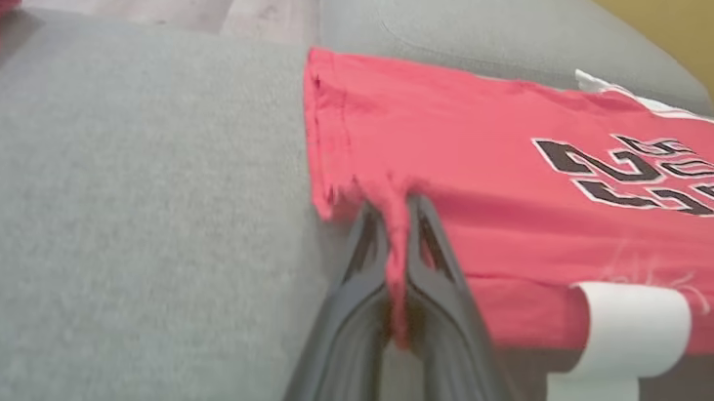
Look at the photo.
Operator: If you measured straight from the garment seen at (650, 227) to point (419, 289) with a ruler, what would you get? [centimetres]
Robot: 18.1
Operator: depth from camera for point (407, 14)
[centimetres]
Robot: 63.3
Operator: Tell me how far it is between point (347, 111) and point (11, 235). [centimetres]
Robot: 16.8
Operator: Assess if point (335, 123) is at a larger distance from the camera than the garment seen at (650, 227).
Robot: yep
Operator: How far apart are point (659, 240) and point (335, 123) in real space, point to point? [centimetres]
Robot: 16.8
